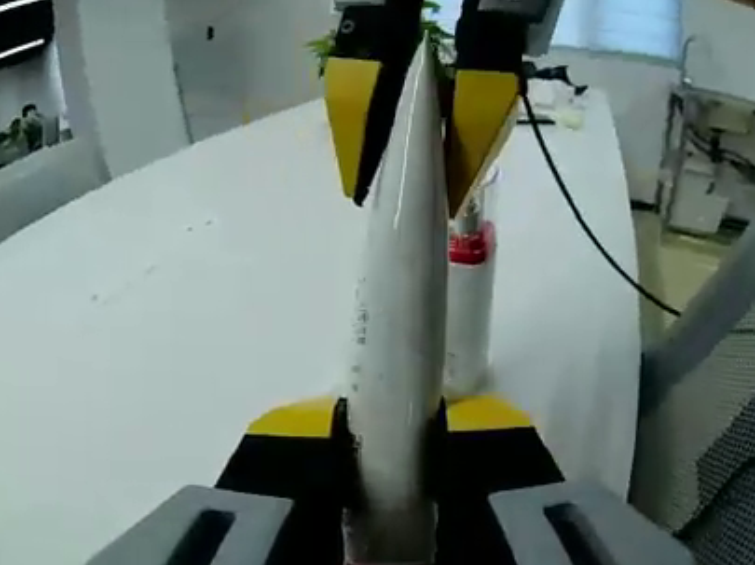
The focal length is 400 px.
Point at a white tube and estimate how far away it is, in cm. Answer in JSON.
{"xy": [396, 379], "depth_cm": 8.9}
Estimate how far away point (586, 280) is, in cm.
36.7
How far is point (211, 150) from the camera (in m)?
1.020
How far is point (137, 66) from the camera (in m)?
2.168
